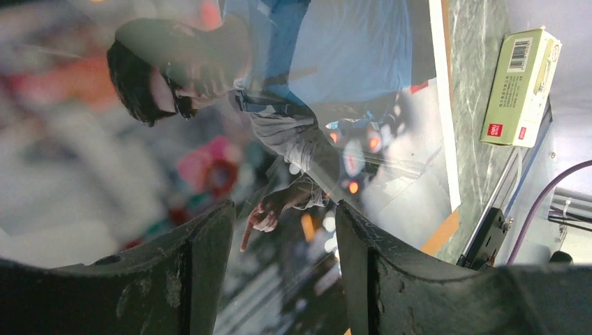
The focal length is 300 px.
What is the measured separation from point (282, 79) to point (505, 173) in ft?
1.23

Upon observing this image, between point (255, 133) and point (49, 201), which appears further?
point (255, 133)

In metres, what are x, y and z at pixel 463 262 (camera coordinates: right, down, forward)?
(0.207, 0.114, 0.369)

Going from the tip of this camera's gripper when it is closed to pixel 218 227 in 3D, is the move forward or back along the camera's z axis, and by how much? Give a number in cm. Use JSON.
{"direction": "back", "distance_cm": 3.0}

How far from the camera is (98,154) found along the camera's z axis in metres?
0.11

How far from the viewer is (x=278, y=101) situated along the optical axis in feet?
0.51

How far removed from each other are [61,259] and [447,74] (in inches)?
10.92

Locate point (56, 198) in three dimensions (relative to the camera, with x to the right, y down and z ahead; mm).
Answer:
(-86, 11, 107)

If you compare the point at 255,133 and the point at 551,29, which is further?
the point at 551,29

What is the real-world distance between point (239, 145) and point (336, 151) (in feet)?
0.22

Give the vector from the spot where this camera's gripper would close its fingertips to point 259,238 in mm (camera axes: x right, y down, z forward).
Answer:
(-14, 21, 19)

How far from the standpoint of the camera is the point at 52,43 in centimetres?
9.8

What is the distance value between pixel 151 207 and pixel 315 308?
0.14 meters

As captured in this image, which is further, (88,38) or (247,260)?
(247,260)

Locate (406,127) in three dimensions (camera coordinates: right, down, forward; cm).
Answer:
(8.5, -3.2, 23.0)

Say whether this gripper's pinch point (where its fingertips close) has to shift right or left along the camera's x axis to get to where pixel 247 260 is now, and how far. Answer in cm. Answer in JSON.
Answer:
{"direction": "left", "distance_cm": 2.0}

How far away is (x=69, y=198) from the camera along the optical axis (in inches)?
4.32

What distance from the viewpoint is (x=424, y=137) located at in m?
0.25

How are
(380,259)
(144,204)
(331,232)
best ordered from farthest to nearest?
(331,232)
(144,204)
(380,259)

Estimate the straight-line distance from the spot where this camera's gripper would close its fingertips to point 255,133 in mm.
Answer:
38

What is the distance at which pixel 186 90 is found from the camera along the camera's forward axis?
0.13m

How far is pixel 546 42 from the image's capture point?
290mm

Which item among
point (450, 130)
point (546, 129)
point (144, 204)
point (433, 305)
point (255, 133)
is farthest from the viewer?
point (546, 129)

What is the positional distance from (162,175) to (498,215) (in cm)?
41.3

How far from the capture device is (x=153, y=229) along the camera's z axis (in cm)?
13.1

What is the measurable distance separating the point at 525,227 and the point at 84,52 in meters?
0.55

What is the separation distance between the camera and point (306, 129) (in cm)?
17.2
